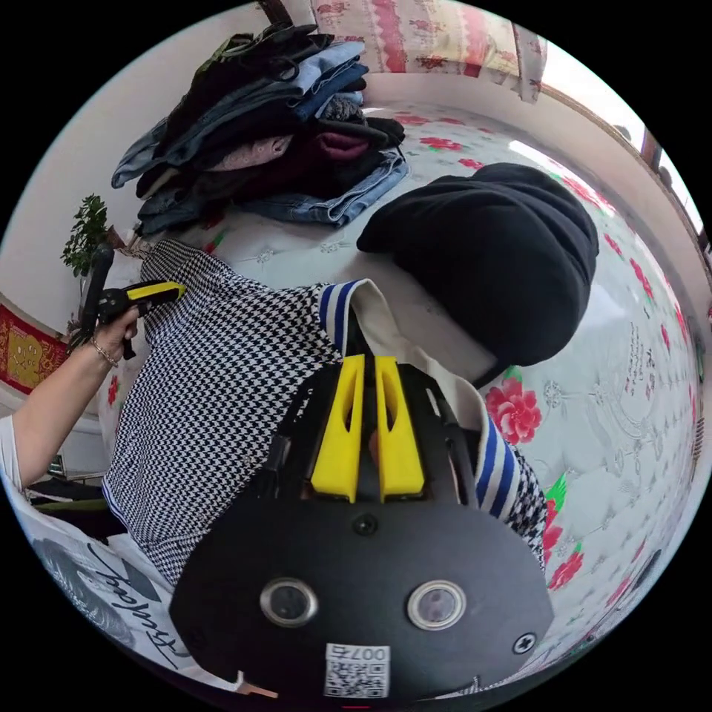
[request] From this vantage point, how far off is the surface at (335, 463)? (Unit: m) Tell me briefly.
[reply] The depth is 0.066m.
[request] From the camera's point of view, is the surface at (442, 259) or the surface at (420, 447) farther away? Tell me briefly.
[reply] I think the surface at (442, 259).
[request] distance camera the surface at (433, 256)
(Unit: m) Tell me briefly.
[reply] Looks like 0.201m.
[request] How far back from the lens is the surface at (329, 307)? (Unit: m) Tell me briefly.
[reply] The camera is 0.198m from the surface at (329, 307).
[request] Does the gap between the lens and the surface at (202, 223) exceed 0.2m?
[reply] Yes.
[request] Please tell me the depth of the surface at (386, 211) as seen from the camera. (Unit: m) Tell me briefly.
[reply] I'd estimate 0.217m.
